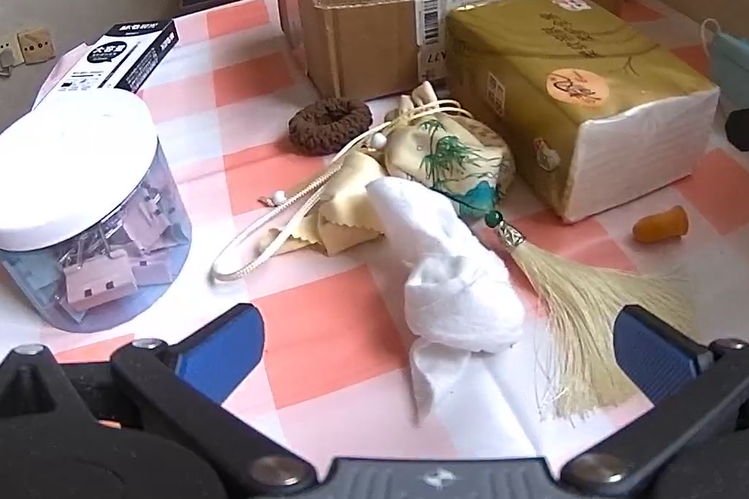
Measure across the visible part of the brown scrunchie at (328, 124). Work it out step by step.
Physical size: about 4.8 cm
Opposite edges: (289, 142), (369, 108)
Size in pixels = sqrt((369 - 289)^2 + (142 - 108)^2) = 87 px
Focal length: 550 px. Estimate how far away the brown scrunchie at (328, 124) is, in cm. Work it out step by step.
Depth = focal length * physical size / size in pixels = 550 * 4.8 / 87 = 30.3 cm
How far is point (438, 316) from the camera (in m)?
0.19
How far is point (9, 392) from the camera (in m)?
0.07
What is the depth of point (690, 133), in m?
0.26
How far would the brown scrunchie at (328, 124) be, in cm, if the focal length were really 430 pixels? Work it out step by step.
Depth = focal length * physical size / size in pixels = 430 * 4.8 / 87 = 23.7 cm
